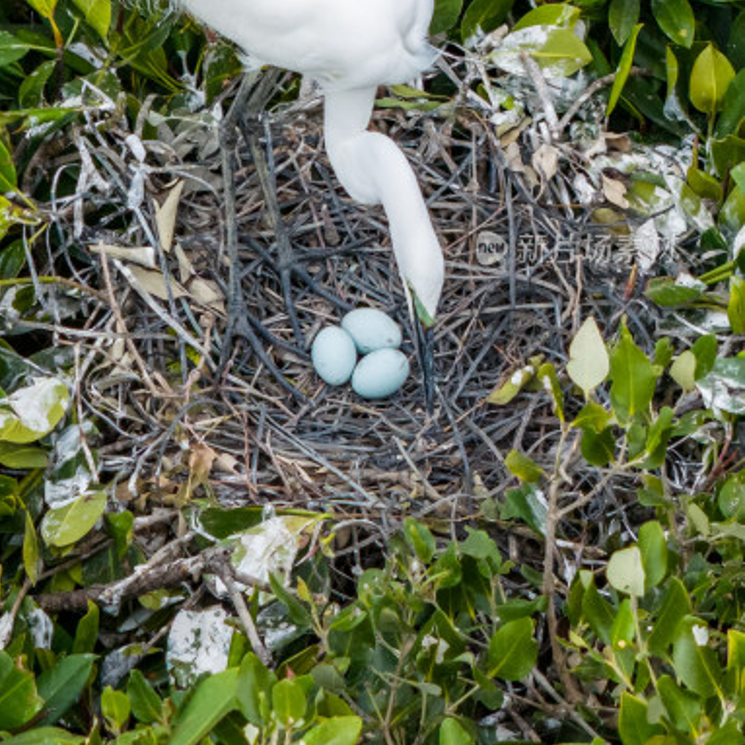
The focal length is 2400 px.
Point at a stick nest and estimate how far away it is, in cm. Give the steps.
Position in the image: (347, 251)
Opposite edges: (43, 292), (650, 339)
Apparent size = √((650 - 43)² + (339 - 292)²) = 609 px
Real size ≈ 56.0 cm
Distance from the camera = focal length · real size / apparent size = 2400 · 56.0 / 609 = 220.7 cm
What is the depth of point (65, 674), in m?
1.79
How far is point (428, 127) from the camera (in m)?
2.33
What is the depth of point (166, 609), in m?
1.96
